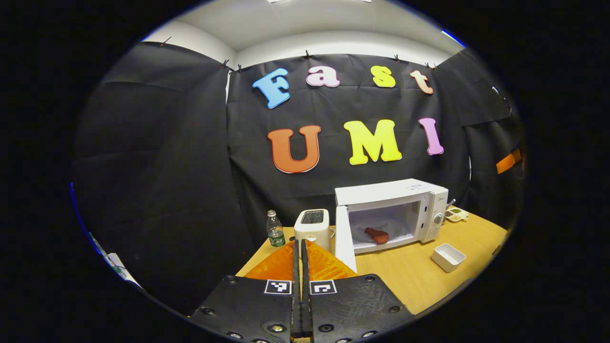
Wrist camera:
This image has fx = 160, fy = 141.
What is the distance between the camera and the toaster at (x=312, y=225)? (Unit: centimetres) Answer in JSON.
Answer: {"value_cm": 45.8}
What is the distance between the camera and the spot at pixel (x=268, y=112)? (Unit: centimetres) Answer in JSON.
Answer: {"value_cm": 81.8}
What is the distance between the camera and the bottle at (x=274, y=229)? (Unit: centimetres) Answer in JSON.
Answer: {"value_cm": 46.4}
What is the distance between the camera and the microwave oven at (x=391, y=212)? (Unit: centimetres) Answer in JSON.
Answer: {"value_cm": 59.7}
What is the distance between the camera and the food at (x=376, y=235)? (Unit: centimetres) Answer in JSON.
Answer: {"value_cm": 46.8}
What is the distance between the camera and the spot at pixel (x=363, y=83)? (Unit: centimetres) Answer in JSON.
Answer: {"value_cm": 77.7}
